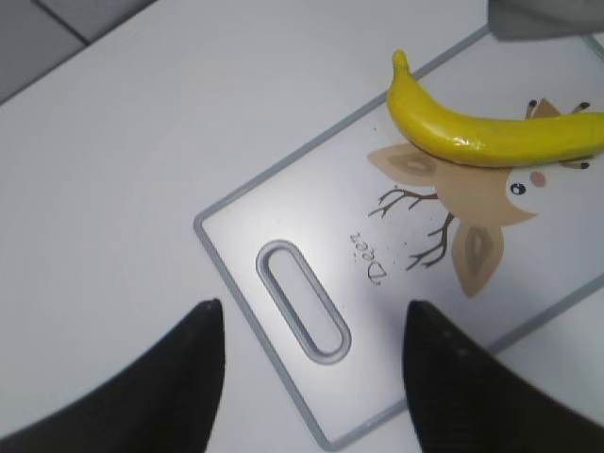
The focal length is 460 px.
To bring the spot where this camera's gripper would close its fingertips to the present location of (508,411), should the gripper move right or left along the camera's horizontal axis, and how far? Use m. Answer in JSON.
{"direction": "right", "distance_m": 0.029}

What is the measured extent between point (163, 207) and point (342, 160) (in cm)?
16.2

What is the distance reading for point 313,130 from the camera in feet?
1.313

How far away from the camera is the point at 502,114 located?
37.9 centimetres

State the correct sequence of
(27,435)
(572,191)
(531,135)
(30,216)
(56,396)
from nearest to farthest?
(27,435) < (531,135) < (572,191) < (56,396) < (30,216)

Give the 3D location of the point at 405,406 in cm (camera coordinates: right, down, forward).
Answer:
(7.7, 14.9, 35.7)

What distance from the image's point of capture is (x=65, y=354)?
403 millimetres

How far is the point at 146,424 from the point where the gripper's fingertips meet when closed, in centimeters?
5.7

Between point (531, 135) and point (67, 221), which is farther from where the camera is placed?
point (67, 221)

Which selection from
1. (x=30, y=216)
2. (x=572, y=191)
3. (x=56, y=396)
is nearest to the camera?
(x=572, y=191)

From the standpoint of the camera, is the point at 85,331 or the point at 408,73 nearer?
the point at 408,73

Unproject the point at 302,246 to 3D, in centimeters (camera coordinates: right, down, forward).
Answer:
(-0.2, 2.9, 38.3)

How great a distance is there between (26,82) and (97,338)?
253mm

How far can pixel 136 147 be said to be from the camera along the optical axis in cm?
42.1

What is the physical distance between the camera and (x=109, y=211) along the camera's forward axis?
416mm

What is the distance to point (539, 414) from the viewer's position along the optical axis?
0.230 feet

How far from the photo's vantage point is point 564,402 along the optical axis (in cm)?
34.9

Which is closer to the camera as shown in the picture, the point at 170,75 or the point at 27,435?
the point at 27,435

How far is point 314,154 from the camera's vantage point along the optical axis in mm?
393

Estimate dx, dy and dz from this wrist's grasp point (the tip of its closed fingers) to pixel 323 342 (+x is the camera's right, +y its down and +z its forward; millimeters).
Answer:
(13, 72, 253)

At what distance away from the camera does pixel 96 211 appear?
0.418 metres

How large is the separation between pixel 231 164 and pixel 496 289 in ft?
0.787

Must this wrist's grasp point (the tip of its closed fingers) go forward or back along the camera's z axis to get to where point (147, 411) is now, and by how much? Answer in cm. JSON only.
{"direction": "back", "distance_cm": 4.9}

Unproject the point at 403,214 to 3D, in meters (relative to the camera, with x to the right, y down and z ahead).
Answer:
(0.080, 0.002, 0.376)

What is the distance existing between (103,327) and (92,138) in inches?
6.70

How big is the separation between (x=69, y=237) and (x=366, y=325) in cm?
27.3

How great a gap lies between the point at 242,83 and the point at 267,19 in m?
0.064
